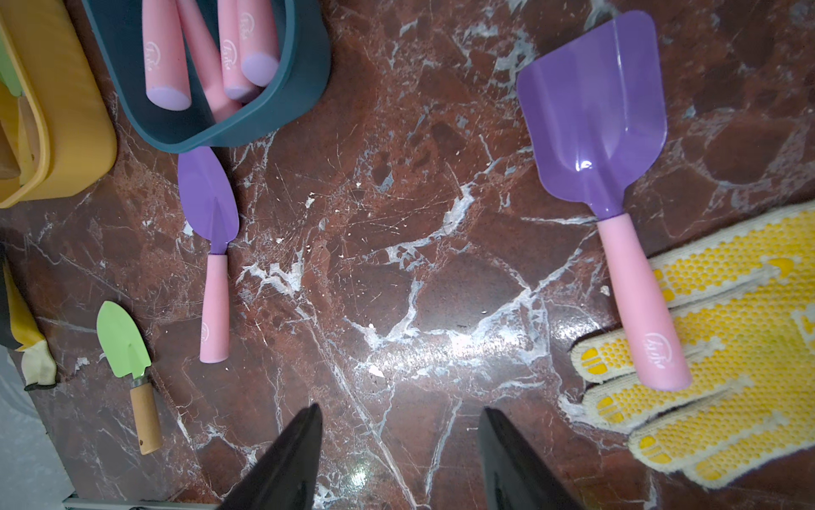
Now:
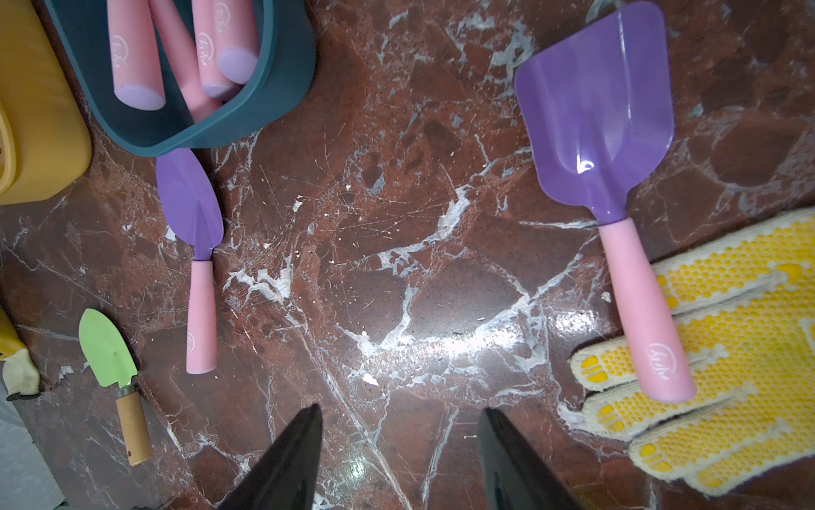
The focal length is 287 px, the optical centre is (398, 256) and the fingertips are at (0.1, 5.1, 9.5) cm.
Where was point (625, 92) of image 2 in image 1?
[620, 94]
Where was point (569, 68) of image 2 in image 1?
[568, 71]
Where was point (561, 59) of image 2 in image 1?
[561, 63]
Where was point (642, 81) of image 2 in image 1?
[637, 84]
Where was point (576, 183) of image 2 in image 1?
[575, 180]
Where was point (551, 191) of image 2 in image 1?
[551, 188]
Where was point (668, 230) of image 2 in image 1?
[664, 226]
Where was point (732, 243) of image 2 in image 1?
[725, 238]
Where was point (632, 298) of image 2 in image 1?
[629, 290]
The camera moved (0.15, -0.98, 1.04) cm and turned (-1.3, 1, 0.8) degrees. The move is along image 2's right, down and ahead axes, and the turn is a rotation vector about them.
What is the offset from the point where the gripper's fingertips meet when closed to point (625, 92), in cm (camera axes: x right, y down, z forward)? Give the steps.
Same point in image 1: (620, 94)
Lens distortion: small
With the camera's turn undone = (620, 94) rotated by (1.3, -1, -0.8) degrees = (613, 84)
Disparity in x = 613 − 625 = -12 px
Pixels from centre = 613 − 398 = 215 px
Depth = (focal length × move right − pixels from centre × move ahead) / disparity = (287 × 0.15 − 215 × 1.04) / (-12) = (43.05 − 223.6) / (-12) = -180.55 / (-12) = 15.0 cm
Right of the camera ≈ 11.9 cm
Down from the camera ≈ -8.0 cm
From the fingertips = (right, down, depth) − fingertips = (11.9, -8.0, 15.0) − (0.1, 5.1, 9.5) = (11.8, -13.1, 5.5) cm
Between the fingers? no
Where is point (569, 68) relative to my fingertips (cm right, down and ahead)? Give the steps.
Same point in image 1: (568, 71)
Lens distortion: small
With the camera's turn undone = (568, 71) rotated by (1.3, -1, -0.8) degrees = (561, 61)
Disparity in x = 561 − 569 = -8 px, too small to triangulate
Depth by eye ≈ 15.7 cm
Right of the camera ≈ 9.4 cm
Down from the camera ≈ -9.6 cm
From the fingertips = (right, down, depth) − fingertips = (9.4, -9.6, 15.7) − (0.1, 5.1, 9.5) = (9.3, -14.7, 6.2) cm
Between the fingers? no
